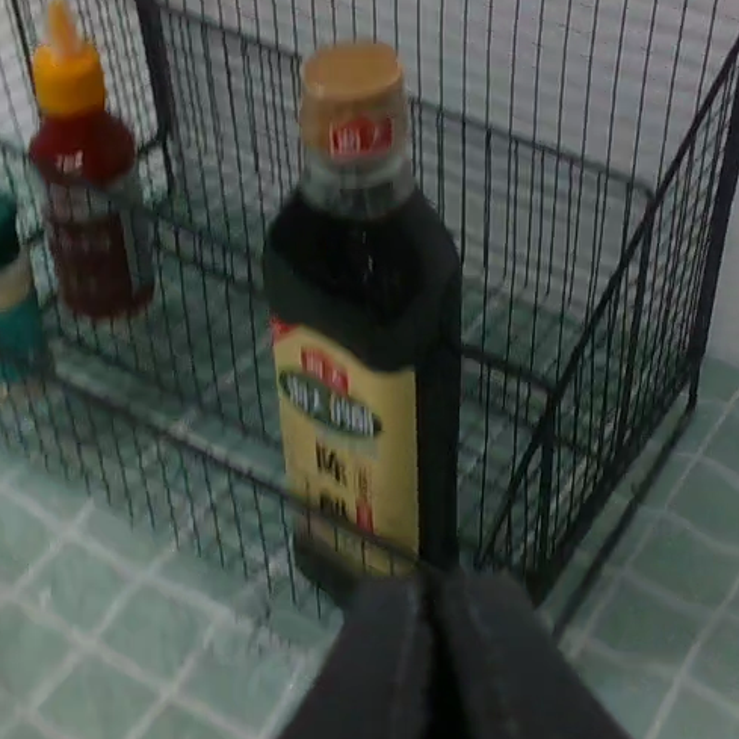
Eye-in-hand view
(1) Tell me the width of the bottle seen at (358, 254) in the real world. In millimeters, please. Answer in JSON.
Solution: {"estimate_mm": 68}
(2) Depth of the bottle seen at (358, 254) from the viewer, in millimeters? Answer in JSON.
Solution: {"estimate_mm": 459}
